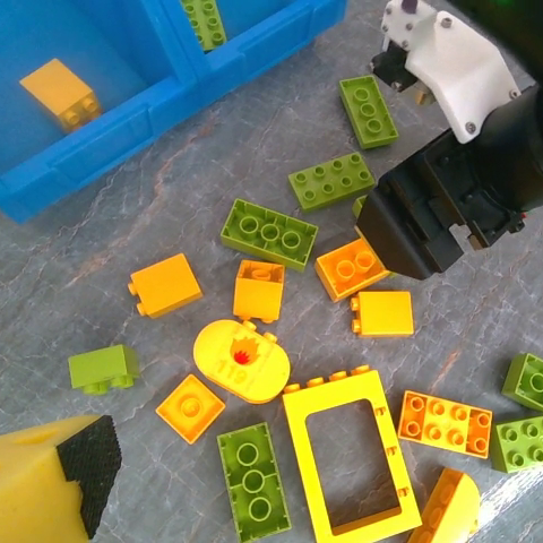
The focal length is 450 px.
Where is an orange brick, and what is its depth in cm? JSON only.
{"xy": [60, 91], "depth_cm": 31.4}
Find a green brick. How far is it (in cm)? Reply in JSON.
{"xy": [204, 17], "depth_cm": 37.9}
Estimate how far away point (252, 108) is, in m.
0.374
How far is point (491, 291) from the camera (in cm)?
35.6
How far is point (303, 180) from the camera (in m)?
0.347
